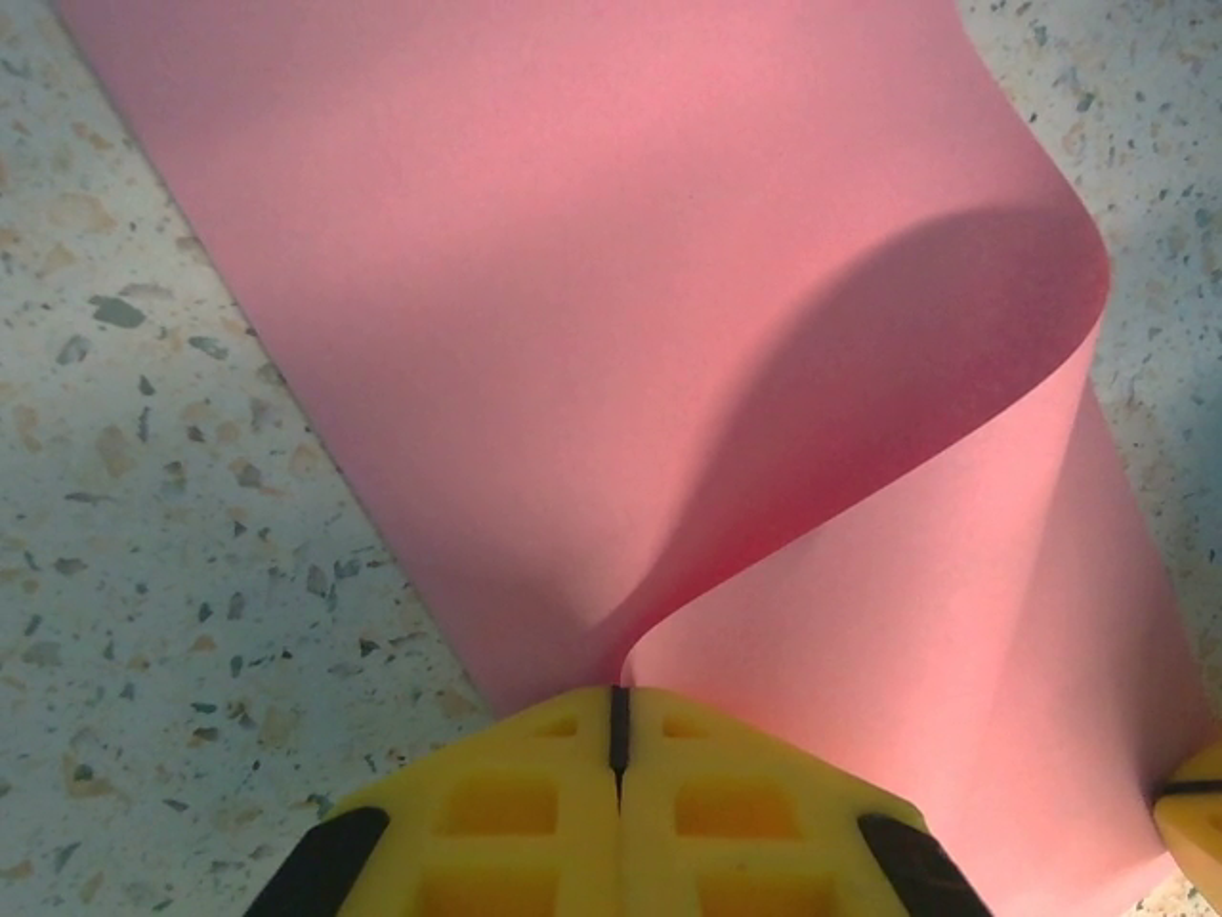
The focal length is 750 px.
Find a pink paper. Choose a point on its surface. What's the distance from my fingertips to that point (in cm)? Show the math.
Where the fingertips would meet: pixel (620, 730), depth ≈ 9.3 cm
Pink paper: pixel (680, 316), depth ≈ 9.3 cm
Ahead = object depth - fingertip depth = 9.3 - 9.3 = 0.0 cm
Right of the fingertips ≈ 0.7 cm
Down from the fingertips ≈ -5.2 cm
Total distance = √(ahead² + right² + down²) = √(0.0² + 0.7² + (-5.2)²) = 5.2 cm
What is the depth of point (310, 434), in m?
0.085
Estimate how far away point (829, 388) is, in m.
0.100
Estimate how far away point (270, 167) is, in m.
0.081
